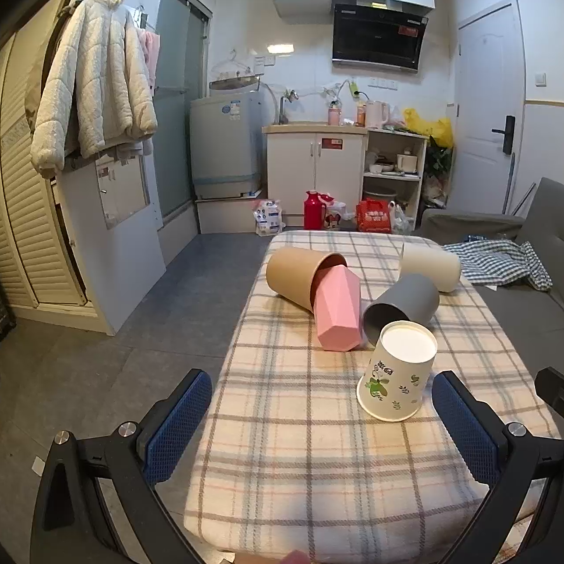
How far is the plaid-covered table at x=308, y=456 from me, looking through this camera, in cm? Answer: Close to 21.0 cm.
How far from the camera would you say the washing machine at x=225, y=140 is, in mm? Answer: The camera is 1578 mm from the washing machine at x=225, y=140.
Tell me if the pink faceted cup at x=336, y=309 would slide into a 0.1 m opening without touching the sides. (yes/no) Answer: Yes
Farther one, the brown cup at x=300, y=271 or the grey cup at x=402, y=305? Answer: The brown cup is deeper.
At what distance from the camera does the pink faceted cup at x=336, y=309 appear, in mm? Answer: The depth is 306 mm.
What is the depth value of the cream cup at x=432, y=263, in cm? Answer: 40.1 cm from the camera.
